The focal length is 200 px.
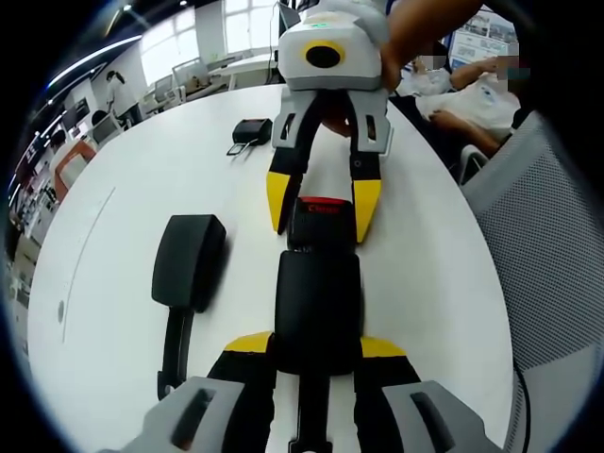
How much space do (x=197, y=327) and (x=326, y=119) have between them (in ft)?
0.72

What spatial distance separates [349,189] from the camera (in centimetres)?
19.7

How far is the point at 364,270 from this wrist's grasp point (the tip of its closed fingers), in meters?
0.06

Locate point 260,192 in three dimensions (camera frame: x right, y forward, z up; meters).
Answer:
(-0.053, 0.195, 0.054)

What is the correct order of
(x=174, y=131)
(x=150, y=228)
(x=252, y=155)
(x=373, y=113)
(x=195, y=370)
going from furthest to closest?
(x=174, y=131), (x=252, y=155), (x=150, y=228), (x=373, y=113), (x=195, y=370)

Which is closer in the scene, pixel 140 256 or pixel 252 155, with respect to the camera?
pixel 140 256

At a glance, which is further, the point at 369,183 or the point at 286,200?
the point at 286,200

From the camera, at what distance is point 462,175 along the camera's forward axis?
62.1cm

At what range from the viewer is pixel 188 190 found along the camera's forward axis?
7.95 inches

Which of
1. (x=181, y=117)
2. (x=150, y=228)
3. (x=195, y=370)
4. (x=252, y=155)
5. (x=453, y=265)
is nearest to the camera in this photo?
(x=195, y=370)

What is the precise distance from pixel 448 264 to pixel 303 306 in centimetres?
13.8

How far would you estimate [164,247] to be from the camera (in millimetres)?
127

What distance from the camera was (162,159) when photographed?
25.2 centimetres

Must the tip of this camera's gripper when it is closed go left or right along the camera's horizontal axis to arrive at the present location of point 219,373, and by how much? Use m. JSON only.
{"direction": "left", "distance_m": 0.042}

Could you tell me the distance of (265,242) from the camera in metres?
0.16

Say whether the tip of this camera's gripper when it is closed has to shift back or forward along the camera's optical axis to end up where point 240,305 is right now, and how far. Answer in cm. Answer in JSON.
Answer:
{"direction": "forward", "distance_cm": 2.0}

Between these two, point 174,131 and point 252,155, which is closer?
point 252,155

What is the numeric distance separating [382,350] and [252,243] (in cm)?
12.7

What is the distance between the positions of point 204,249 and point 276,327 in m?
0.08

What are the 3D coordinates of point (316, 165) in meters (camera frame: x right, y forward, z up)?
(0.006, 0.218, 0.092)

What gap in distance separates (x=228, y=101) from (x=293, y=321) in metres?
0.54

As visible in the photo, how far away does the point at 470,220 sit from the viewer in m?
0.18

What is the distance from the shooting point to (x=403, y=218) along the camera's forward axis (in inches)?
7.03

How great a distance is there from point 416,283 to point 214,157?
0.28 metres

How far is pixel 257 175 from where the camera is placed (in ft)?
0.69

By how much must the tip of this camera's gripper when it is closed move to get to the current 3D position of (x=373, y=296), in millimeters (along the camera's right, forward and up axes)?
(42, 24, 21)

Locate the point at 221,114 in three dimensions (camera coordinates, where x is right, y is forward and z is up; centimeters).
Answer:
(-19.4, 33.2, 28.2)
